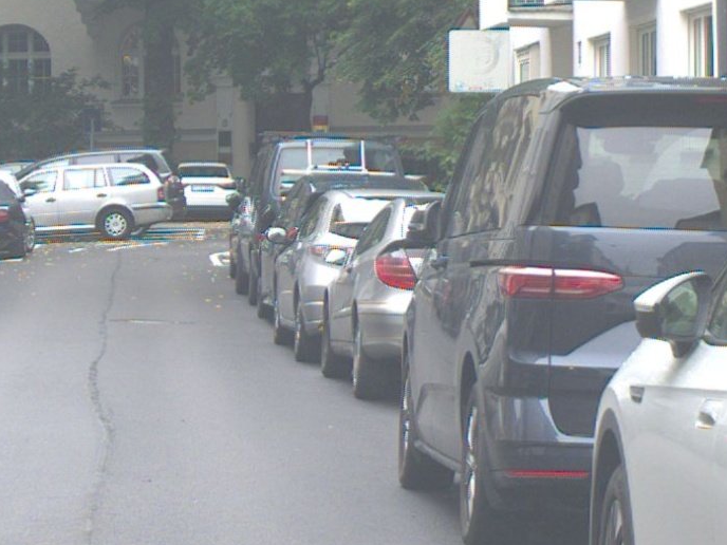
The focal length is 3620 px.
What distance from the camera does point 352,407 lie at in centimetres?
2449

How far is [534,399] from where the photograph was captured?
13876mm

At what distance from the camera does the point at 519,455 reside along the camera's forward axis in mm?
13922

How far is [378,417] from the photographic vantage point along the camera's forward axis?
77.1 ft
